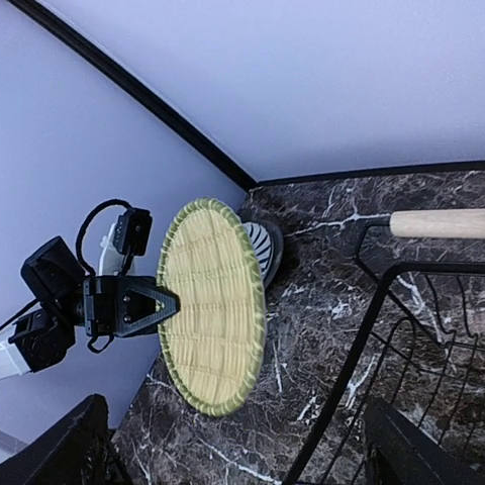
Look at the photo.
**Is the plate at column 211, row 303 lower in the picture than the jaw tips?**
no

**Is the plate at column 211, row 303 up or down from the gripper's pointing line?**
down

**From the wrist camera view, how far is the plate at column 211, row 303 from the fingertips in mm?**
around 183 millimetres

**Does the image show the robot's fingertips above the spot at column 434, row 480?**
yes

